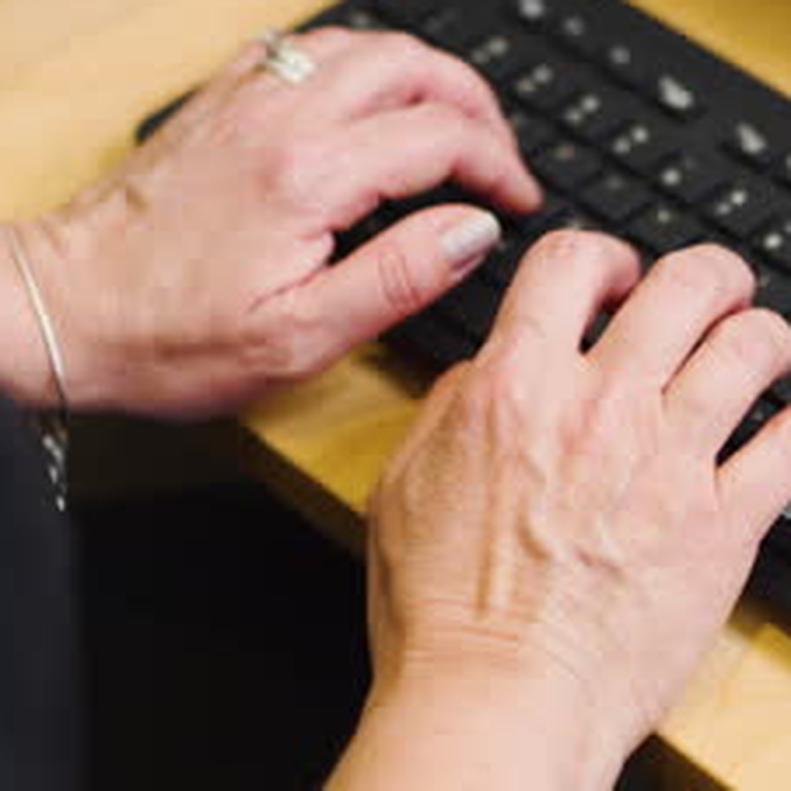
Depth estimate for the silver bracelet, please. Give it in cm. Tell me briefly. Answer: 95.2 cm or so.
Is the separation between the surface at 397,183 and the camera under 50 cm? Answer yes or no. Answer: No
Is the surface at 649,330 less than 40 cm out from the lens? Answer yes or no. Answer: No
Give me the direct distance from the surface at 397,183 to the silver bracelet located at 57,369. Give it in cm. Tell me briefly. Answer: About 10.0 cm.
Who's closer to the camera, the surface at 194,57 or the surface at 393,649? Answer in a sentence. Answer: That would be the surface at 393,649.
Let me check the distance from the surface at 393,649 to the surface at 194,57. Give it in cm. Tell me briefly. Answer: Roughly 22.7 cm in a straight line.
